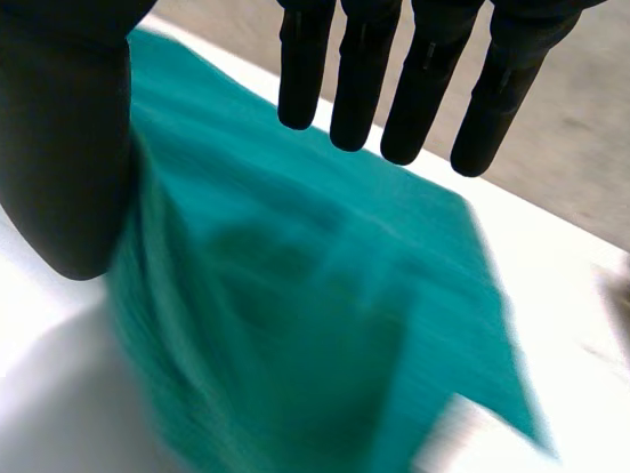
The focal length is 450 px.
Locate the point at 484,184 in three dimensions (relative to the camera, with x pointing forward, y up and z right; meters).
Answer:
(0.578, 0.065, 0.213)

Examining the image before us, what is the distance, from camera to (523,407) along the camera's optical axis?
0.185 meters

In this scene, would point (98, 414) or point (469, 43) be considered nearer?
point (98, 414)

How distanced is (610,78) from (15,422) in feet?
2.126

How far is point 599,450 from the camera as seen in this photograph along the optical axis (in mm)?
181

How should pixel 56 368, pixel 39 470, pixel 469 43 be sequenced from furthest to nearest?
pixel 469 43 > pixel 56 368 > pixel 39 470

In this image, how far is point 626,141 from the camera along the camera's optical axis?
1.825 feet

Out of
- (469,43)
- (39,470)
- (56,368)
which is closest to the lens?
(39,470)

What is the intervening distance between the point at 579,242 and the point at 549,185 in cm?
11.6

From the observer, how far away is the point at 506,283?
29.5cm

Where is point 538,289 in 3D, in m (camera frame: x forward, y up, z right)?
(0.311, -0.036, 0.152)

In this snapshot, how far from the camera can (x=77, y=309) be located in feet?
0.432

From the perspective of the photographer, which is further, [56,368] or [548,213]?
[548,213]

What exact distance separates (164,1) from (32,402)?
714 mm

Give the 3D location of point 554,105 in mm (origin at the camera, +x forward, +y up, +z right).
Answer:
(567, 161, 294)

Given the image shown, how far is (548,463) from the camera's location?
0.162m

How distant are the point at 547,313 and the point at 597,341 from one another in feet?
0.105

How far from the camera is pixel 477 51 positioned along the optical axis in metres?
0.573

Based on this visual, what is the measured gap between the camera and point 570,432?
184mm

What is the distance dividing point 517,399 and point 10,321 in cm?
18.7

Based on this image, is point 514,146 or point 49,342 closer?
point 49,342

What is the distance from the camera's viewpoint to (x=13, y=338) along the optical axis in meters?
0.114
